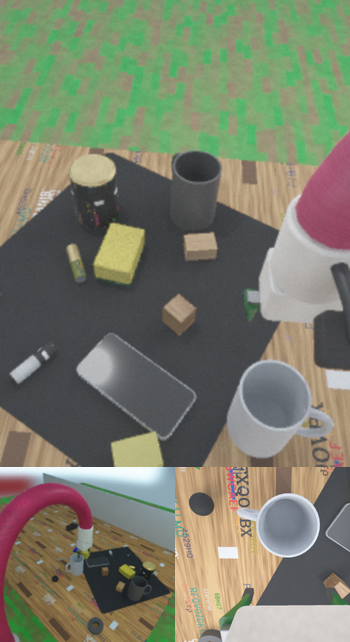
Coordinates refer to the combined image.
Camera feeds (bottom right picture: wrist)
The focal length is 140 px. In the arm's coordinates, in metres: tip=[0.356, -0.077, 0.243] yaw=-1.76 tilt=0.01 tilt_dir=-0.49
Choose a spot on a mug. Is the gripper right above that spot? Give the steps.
Mug: at (285, 524)
Spot straight below the gripper: (284, 545)
Gap right in the image ≈ 0.002 m
Gap up in the image ≈ 0.043 m
Image right, in the arm's axes = (cos(yaw), sin(yaw)) = (cos(-1.76), sin(-1.76)) = (-0.188, -0.982)
Image up, in the arm's axes = (-sin(yaw), cos(yaw)) = (0.982, -0.188)
Move = gap right × image right + gap up × image up = 0.002 × (-0.188, -0.982) + 0.043 × (0.982, -0.188) = (0.042, -0.010) m
Target = tip + move = (0.356, -0.077) + (0.042, -0.010) = (0.398, -0.087) m
Distance to move = √(0.042² + (-0.010)²) = 0.043 m
Lined up (within 0.02 m)? 0.043 ≥ 0.02, so no
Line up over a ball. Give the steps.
Ball: at (201, 504)
Spot straight below the gripper: (284, 545)
Gap right in the image ≈ -0.140 m
Gap up in the image ≈ 0.081 m
Image right, in the arm's axes = (cos(yaw), sin(yaw)) = (cos(-1.76), sin(-1.76)) = (-0.188, -0.982)
Image up, in the arm's axes = (-sin(yaw), cos(yaw)) = (0.982, -0.188)
Move = gap right × image right + gap up × image up = -0.140 × (-0.188, -0.982) + 0.081 × (0.982, -0.188) = (0.106, 0.122) m
Target = tip + move = (0.356, -0.077) + (0.106, 0.122) = (0.462, 0.045) m
Distance to move = √(0.106² + 0.122²) = 0.162 m
Lined up already (within 0.02 m)? 0.162 ≥ 0.02, so no
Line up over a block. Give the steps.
Block: at (337, 584)
Spot straight below the gripper: (284, 545)
Gap right in the image ≈ 0.105 m
Gap up in the image ≈ -0.070 m
Image right, in the arm's axes = (cos(yaw), sin(yaw)) = (cos(-1.76), sin(-1.76)) = (-0.188, -0.982)
Image up, in the arm's axes = (-sin(yaw), cos(yaw)) = (0.982, -0.188)
Move = gap right × image right + gap up × image up = 0.105 × (-0.188, -0.982) + (-0.070) × (0.982, -0.188) = (-0.088, -0.090) m
Target = tip + move = (0.356, -0.077) + (-0.088, -0.090) = (0.268, -0.167) m
Distance to move = √((-0.088)² + (-0.090)²) = 0.126 m
Lined up already (within 0.02 m)? 0.126 ≥ 0.02, so no
